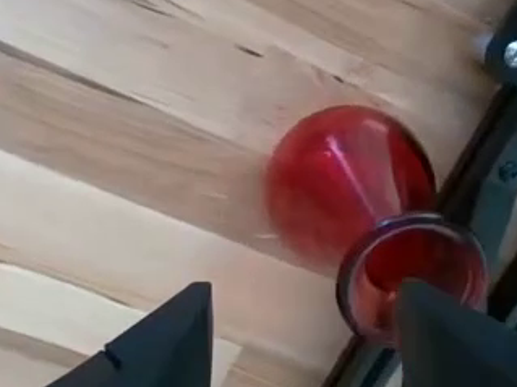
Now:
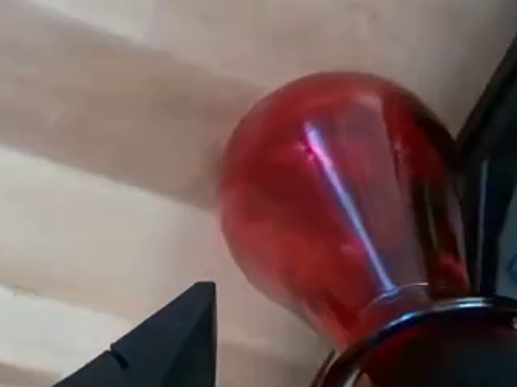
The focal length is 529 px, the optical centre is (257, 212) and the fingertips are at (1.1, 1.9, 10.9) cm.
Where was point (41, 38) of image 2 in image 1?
[155, 129]
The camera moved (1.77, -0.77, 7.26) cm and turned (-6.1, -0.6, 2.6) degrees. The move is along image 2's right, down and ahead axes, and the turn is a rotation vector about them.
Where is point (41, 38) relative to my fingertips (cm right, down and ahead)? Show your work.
Same point in image 1: (155, 129)
Lens distortion: small
With the camera's turn undone = (155, 129) rotated by (6.1, 0.6, -2.6) degrees = (154, 75)
Parallax in x = 154 - 41 = 113 px
Pixels from centre = 154 - 257 = -103 px
Depth = (focal length * move right - pixels from centre * move ahead) / parallax = (529 * 1.77 - (-103) * 7.26) / 113 = (936.33 - (-747.78)) / 113 = 1684.11 / 113 = 14.9 cm
Right of the camera = (x - centre x) * depth / focal length = (41 - 257) * 14.9 / 529 = -6.1 cm
Down from the camera = (y - centre y) * depth / focal length = (38 - 212) * 14.9 / 529 = -4.9 cm
From the fingertips = (right, down, depth) - fingertips = (-6.1, -4.9, 14.9) - (1.1, 1.9, 10.9) = (-7.2, -6.8, 4.0) cm
Between the fingers? no
